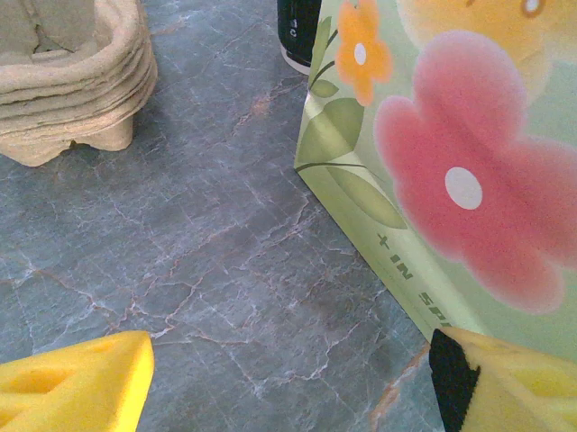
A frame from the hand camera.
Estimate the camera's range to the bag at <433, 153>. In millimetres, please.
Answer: 101 mm from the camera.
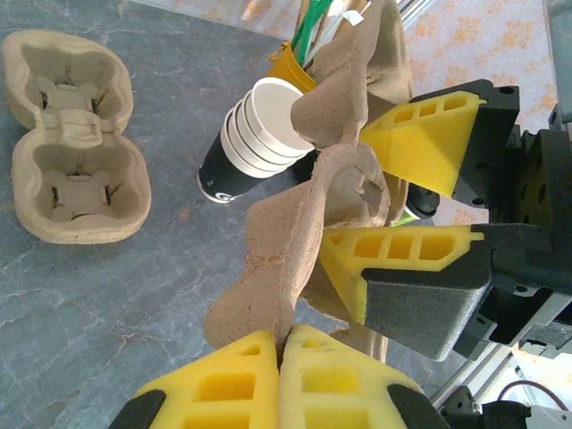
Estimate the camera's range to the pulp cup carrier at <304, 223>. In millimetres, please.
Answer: 98 mm from the camera.
